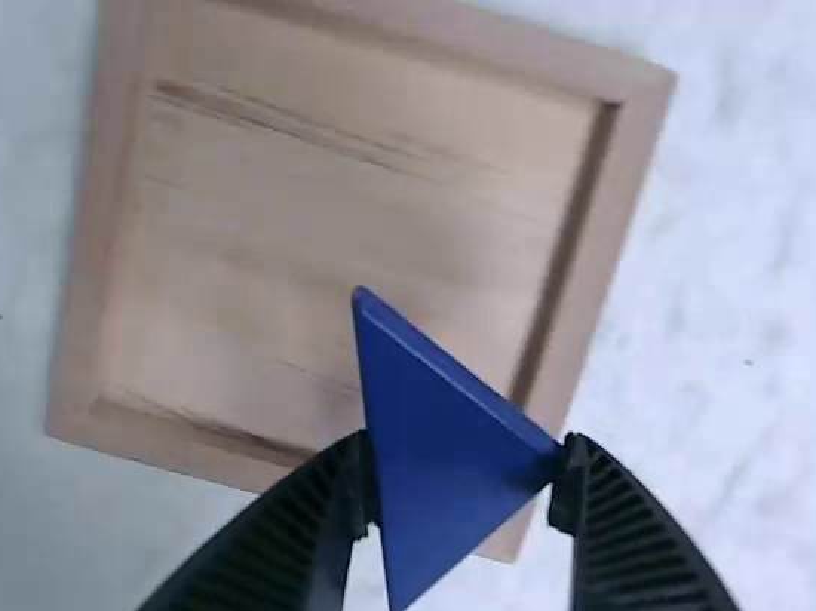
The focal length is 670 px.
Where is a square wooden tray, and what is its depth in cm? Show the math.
Location: (441, 154)
Endpoints: (82, 210), (609, 278)
Size in pixels = √((609 − 82)² + (278 − 210)²) = 531 px
Physical size ≈ 12.5 cm
Distance from the camera = focal length × physical size ÷ size in pixels = 670 × 12.5 ÷ 531 = 15.8 cm
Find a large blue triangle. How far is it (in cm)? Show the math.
Location: (462, 458)
Endpoints: (374, 452), (542, 431)
Size in pixels = √((542 − 374)² + (452 − 431)²) = 169 px
Physical size ≈ 3.0 cm
Distance from the camera = focal length × physical size ÷ size in pixels = 670 × 3.0 ÷ 169 = 11.9 cm
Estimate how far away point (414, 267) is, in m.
0.161
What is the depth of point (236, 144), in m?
0.154
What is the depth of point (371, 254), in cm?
16.0
